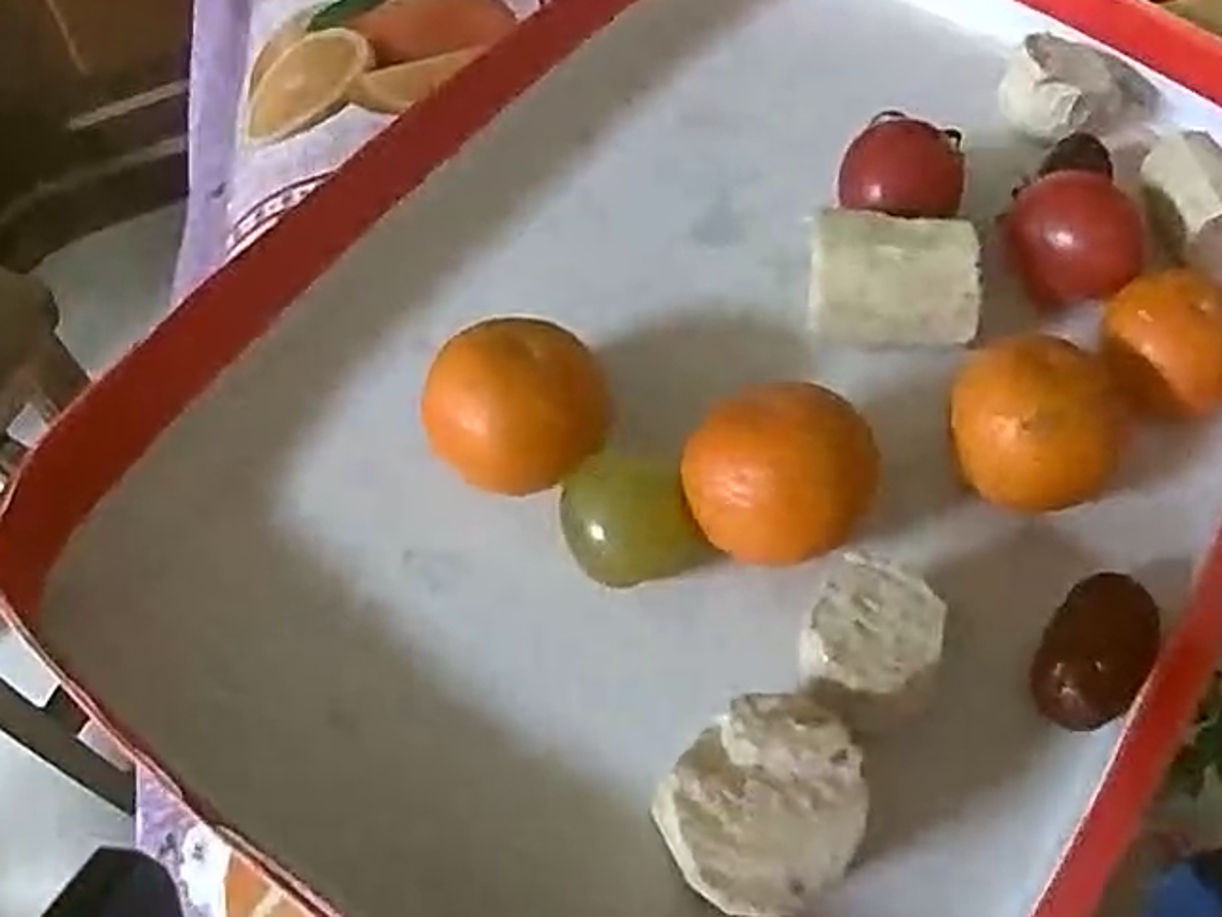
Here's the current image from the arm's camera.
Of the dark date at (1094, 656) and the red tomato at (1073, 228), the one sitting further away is the red tomato.
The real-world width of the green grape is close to 0.9 in.
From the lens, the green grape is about 8.2 in away.
